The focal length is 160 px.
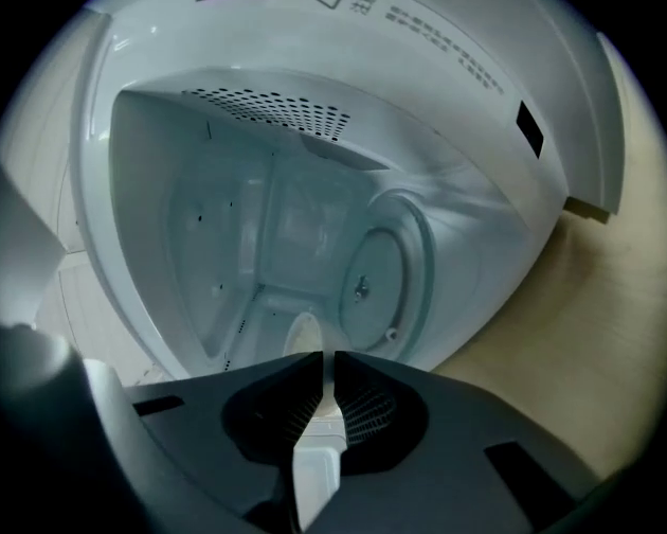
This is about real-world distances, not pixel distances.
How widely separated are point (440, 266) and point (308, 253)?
248mm

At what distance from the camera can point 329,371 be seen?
9.9cm

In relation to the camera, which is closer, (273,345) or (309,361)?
(309,361)

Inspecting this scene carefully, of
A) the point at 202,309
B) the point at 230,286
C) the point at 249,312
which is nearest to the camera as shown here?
the point at 202,309

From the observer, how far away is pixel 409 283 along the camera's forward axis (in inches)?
5.47

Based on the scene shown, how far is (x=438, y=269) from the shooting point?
0.110 m

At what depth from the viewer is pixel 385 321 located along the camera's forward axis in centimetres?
15.7

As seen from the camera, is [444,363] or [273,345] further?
[273,345]

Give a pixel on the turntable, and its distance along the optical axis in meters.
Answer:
(380, 276), 0.190 meters

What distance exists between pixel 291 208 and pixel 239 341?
245 millimetres

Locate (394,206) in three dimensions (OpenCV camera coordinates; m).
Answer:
(0.075, -0.075, 0.185)

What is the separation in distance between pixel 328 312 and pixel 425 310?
0.249 meters

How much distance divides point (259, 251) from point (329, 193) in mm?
173

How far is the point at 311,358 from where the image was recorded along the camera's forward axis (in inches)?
3.59

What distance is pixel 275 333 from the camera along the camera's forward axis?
28.5 cm

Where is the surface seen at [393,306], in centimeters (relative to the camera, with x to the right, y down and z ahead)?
(6.0, 4.0, 15.3)

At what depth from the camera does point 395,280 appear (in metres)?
0.161

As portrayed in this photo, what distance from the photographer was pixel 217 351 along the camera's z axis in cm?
17.7
